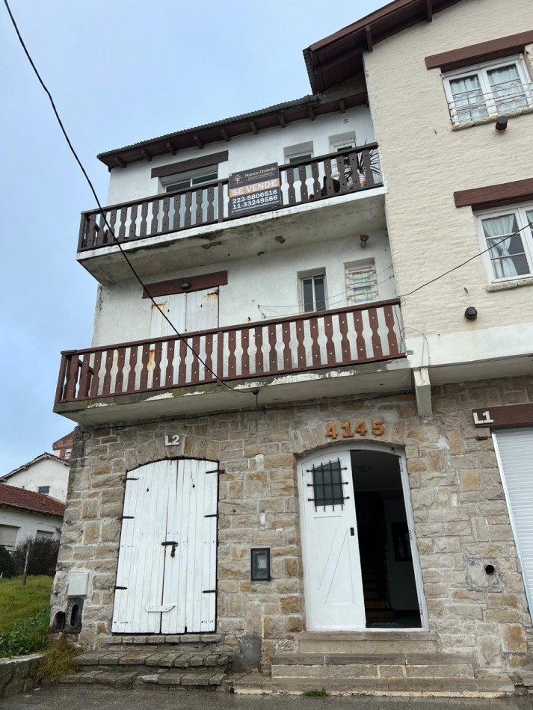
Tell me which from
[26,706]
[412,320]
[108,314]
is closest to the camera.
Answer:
[26,706]

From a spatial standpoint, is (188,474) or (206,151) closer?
(188,474)

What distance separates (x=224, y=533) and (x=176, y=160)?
8020mm

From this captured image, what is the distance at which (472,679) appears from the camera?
543 centimetres

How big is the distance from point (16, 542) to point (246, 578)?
48.3 feet

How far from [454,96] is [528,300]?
411 centimetres

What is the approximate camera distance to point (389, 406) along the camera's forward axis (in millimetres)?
7297

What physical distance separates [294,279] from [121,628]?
20.5 feet

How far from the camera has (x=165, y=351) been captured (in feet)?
28.5

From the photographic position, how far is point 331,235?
8883mm

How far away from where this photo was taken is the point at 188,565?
24.1 ft

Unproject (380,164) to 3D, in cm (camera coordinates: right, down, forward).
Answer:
(193, -324, 832)

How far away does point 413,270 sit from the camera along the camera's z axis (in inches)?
287

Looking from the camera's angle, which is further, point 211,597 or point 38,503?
point 38,503

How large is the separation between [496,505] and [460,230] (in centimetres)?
392

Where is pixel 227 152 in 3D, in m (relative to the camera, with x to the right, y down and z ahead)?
(-0.84, -4.38, 10.57)

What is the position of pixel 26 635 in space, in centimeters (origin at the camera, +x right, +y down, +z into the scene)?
(-346, 405, 707)

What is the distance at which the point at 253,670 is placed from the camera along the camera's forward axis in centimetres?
645

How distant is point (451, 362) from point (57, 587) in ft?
22.5

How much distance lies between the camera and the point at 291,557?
6.88 meters

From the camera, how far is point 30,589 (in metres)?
11.3

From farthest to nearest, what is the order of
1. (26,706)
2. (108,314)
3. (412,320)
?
1. (108,314)
2. (412,320)
3. (26,706)
